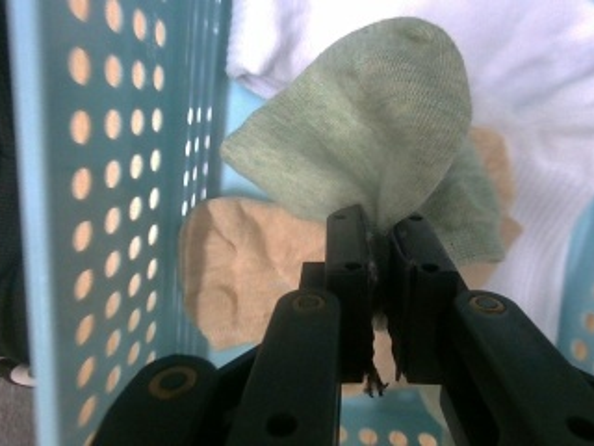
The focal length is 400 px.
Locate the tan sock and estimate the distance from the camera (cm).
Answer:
(240,270), 18.3 cm

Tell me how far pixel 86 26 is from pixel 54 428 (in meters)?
0.11

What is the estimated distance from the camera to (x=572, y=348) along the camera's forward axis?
178 millimetres

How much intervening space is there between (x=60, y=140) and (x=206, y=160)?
0.07m

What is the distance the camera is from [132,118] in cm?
13.5

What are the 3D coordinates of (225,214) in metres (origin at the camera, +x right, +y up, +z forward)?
(-0.029, 0.004, 0.172)

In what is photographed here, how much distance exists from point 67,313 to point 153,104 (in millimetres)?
73

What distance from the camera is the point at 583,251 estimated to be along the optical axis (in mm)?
178

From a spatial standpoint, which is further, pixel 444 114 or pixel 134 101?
pixel 134 101

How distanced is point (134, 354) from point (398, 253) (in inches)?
4.97

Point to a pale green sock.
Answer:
(377, 157)

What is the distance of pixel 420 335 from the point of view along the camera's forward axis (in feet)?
0.26

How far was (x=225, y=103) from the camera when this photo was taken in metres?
0.17

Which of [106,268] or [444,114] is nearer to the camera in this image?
[444,114]

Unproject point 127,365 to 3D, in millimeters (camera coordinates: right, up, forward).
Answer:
(-65, -55, 161)

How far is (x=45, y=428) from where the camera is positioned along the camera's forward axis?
12.3 cm

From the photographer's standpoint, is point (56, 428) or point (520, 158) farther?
point (520, 158)

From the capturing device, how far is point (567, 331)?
0.18m

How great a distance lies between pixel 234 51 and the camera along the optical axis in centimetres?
14.9
